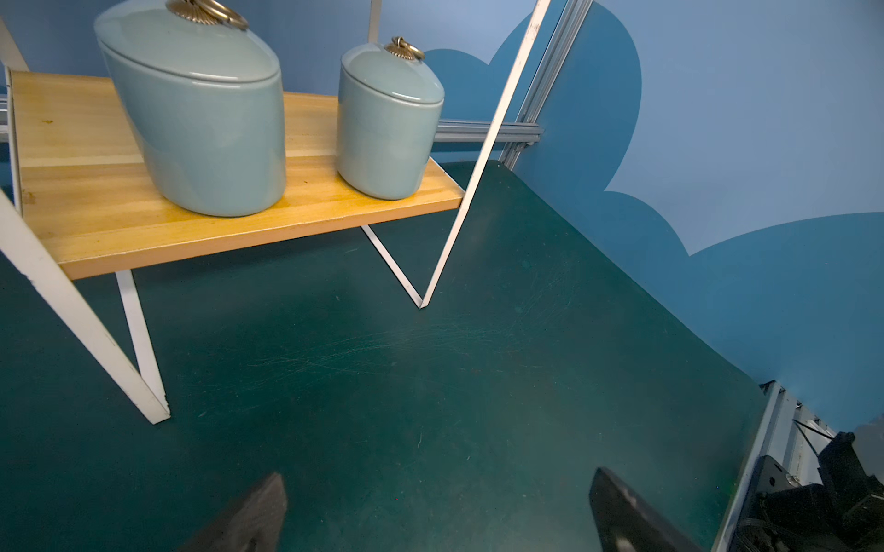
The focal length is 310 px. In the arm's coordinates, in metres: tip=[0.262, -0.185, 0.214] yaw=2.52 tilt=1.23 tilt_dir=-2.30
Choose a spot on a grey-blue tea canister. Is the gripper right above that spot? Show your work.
Grey-blue tea canister: pixel (194, 71)
Spot straight below the gripper: below the picture
Gap right in the picture ≈ -0.123 m
Gap up in the picture ≈ 0.138 m
Picture right, in the arm's axes = (cos(yaw), sin(yaw)) = (cos(2.52), sin(2.52)) = (-0.813, 0.582)
Picture up, in the arm's axes = (-sin(yaw), cos(yaw)) = (-0.582, -0.813)
Move = gap right × picture right + gap up × picture up = -0.123 × (-0.813, 0.582) + 0.138 × (-0.582, -0.813) = (0.020, -0.184) m
Goal = tip + move = (0.262, -0.185) + (0.020, -0.184) = (0.282, -0.369) m
Distance to move = √(0.020² + (-0.184)²) = 0.185 m
Lined up (within 0.02 m)? 0.185 ≥ 0.02, so no
